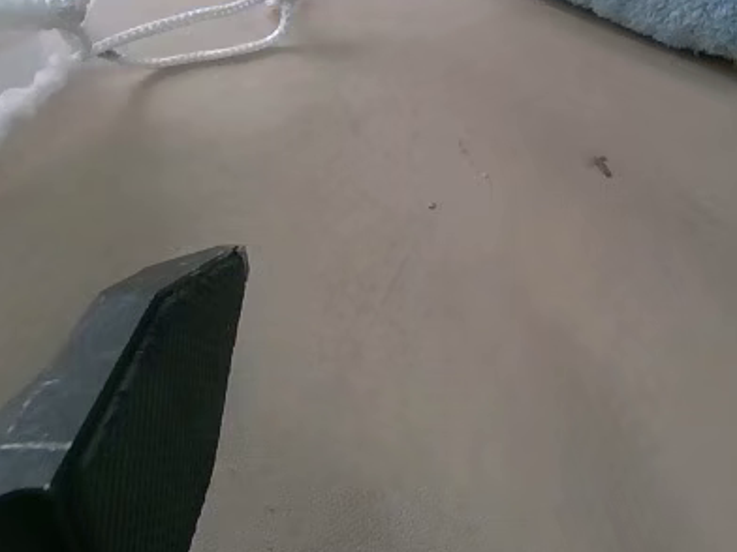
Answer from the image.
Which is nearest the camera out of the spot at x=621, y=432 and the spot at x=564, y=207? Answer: The spot at x=621, y=432.
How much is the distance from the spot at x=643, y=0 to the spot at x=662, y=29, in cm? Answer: Around 1.1 cm.
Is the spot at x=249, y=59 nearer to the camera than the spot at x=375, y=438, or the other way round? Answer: The spot at x=375, y=438.
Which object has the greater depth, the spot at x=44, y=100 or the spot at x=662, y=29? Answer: The spot at x=662, y=29.
